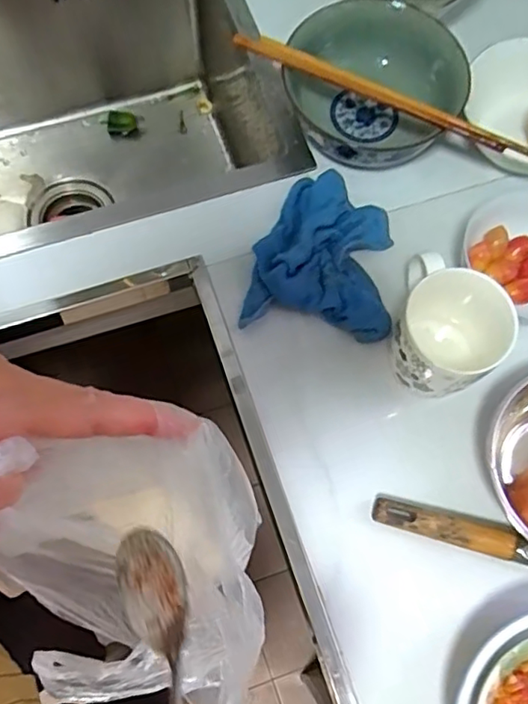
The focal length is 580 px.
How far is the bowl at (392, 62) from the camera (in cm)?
51.4
